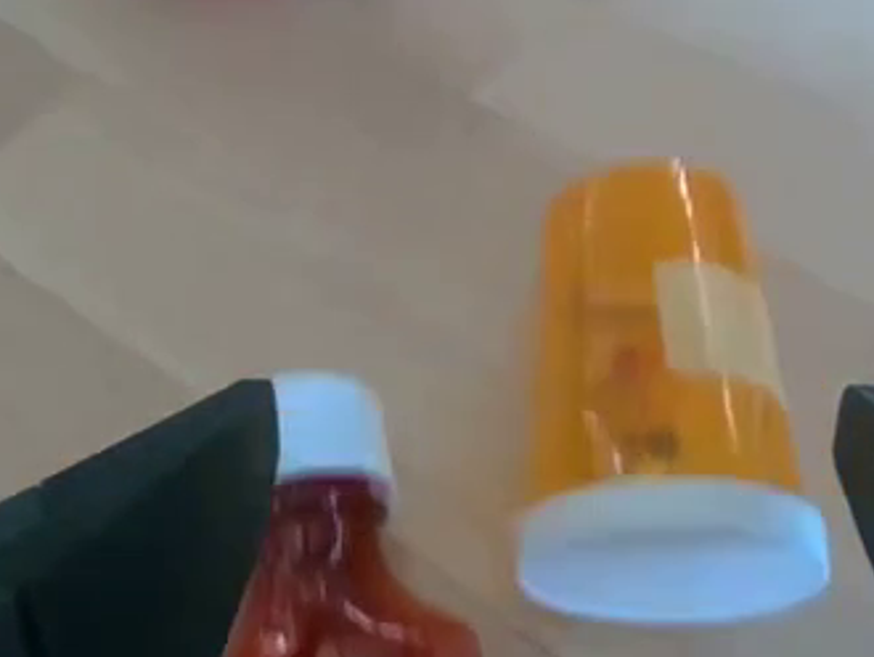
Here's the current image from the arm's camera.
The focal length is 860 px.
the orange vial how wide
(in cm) That'd be about 3.7 cm.
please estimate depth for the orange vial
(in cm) Roughly 12.2 cm from the viewpoint.
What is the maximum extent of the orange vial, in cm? My estimate is 7.7 cm.
